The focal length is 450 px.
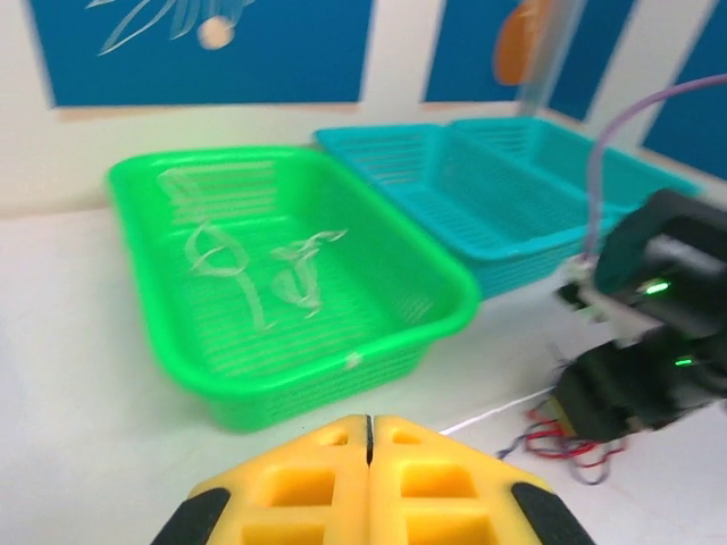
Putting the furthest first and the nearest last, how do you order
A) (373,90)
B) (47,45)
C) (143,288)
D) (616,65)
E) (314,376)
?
1. (616,65)
2. (373,90)
3. (47,45)
4. (143,288)
5. (314,376)

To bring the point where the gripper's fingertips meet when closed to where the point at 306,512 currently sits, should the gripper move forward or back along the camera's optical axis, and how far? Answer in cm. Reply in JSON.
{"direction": "back", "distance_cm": 3.5}

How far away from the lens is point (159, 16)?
50.7cm

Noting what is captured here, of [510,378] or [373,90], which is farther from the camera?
[373,90]

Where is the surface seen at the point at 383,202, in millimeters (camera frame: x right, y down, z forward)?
(21, -76, 489)

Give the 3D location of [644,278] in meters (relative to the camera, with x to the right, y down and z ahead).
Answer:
(0.149, 0.004, 0.235)

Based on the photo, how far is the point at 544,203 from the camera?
60.9 cm

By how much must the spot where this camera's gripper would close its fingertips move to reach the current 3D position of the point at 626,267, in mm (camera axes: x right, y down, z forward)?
(144, -37, 153)

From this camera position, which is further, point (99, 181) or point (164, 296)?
point (99, 181)

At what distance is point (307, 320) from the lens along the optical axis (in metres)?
0.454

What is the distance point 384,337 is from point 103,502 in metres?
0.216

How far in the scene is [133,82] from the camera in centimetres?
53.0

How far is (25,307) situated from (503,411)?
0.458 meters

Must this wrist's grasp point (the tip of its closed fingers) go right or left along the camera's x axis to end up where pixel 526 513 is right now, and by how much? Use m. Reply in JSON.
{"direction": "right", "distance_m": 0.019}

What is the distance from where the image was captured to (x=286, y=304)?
0.469 m

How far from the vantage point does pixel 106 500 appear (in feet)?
0.962

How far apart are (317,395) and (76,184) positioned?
0.441 metres

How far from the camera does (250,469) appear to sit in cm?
6.9

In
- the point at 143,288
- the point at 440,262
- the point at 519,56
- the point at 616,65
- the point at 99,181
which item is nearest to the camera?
the point at 143,288

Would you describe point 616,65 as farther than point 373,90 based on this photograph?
Yes

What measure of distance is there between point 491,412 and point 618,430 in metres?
0.106

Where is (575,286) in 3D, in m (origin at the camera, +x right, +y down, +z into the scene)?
(0.168, 0.012, 0.354)

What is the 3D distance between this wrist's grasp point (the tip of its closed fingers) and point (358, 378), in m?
0.266

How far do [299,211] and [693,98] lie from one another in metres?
0.627

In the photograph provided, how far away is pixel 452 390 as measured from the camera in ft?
1.363

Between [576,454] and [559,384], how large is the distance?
70 mm

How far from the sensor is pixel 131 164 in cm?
47.9
